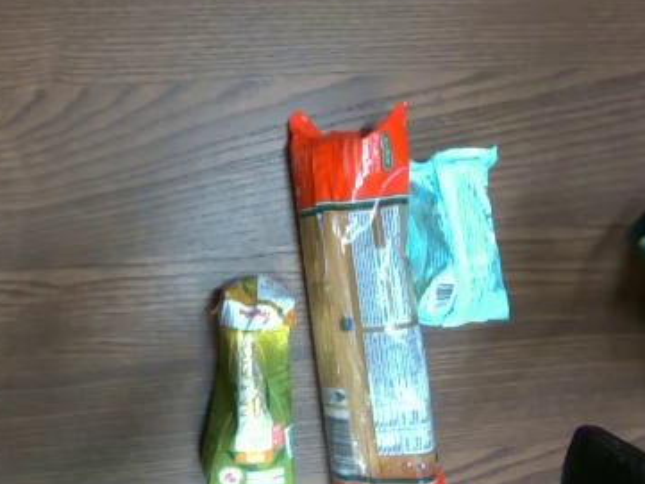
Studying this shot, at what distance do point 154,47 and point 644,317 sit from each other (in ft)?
1.400

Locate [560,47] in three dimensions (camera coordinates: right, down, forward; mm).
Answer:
(183, -152, 480)

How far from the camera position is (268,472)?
0.355m

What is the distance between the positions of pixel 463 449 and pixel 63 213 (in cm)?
33.5

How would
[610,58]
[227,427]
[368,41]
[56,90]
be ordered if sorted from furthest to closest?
[610,58], [368,41], [56,90], [227,427]

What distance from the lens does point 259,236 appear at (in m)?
0.409

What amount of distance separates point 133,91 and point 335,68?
146mm

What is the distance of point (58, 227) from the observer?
0.372 meters

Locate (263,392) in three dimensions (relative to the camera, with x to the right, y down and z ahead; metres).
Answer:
(-0.037, 0.093, 0.357)

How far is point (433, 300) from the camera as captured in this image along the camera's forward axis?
1.360ft

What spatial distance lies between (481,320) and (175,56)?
11.28 inches

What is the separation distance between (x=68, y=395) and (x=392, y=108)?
307 mm

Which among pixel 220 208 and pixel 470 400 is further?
pixel 470 400

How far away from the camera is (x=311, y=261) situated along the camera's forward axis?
397 mm

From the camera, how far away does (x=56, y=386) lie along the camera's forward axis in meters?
0.367

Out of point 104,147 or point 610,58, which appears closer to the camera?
point 104,147

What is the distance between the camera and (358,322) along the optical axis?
37.7 centimetres

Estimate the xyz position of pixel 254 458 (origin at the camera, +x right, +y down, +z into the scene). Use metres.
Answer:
(-0.042, 0.133, 0.350)

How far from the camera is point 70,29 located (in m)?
0.381

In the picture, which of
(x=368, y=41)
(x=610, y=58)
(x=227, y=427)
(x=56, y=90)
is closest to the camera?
(x=227, y=427)

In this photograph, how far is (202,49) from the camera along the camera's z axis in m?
0.405

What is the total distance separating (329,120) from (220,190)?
9.5cm

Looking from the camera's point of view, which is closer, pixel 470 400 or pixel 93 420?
pixel 93 420
